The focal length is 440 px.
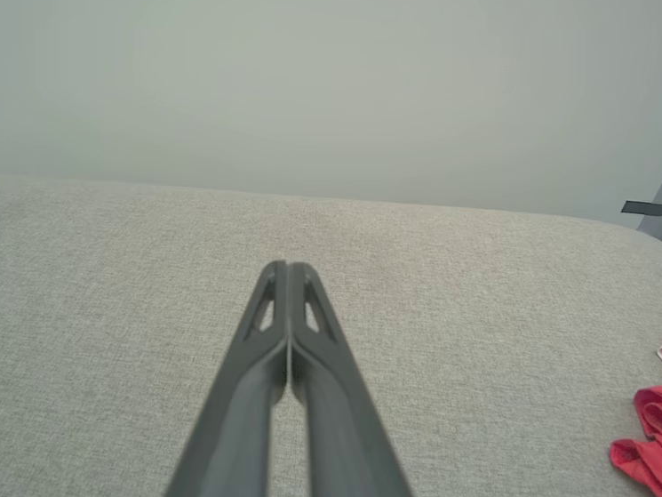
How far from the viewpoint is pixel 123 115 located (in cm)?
67.2

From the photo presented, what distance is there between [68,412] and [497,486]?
0.24 metres

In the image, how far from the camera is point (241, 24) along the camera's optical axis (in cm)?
58.2

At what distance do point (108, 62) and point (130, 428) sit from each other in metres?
0.59

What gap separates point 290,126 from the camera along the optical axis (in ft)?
2.19

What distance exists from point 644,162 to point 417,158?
1.039 ft

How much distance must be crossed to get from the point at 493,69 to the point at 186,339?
0.54m

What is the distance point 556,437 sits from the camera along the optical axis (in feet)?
0.88

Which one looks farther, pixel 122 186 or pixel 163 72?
pixel 163 72

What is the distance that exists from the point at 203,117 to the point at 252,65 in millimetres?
118

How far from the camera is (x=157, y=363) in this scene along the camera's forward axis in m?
0.27

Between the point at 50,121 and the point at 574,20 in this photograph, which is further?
the point at 50,121

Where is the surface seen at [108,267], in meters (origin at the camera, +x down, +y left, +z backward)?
(0.016, 0.183, -0.341)

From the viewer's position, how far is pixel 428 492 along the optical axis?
0.23 m

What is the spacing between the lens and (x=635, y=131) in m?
0.64

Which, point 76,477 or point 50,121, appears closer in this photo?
point 76,477

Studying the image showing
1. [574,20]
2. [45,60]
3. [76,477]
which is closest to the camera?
[76,477]

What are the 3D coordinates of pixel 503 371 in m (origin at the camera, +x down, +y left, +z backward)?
(0.080, -0.112, -0.305)

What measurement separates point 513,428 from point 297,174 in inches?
20.71

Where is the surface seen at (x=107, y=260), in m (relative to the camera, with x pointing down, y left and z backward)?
(0.011, 0.189, -0.349)

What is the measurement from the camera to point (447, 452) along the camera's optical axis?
253 millimetres

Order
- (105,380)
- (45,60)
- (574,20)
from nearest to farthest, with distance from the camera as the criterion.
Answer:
1. (105,380)
2. (574,20)
3. (45,60)

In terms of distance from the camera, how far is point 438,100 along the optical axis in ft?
2.07
